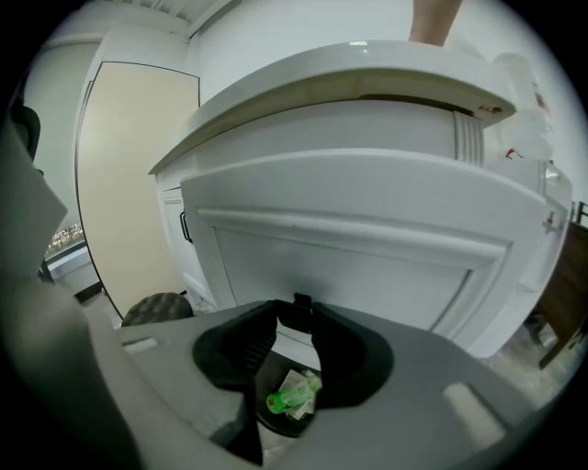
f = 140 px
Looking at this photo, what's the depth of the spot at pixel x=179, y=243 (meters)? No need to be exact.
Close to 0.47 m.

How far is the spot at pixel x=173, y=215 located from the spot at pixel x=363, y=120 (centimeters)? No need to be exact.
Best guess: 61 cm.

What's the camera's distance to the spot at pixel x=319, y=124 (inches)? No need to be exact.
It's roughly 6 in from the lens.

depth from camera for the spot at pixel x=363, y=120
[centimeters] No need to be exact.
It's roughly 12 cm from the lens.

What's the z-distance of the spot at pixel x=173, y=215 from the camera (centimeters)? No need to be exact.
Roughly 42 cm from the viewpoint.

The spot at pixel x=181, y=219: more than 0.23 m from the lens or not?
Yes.

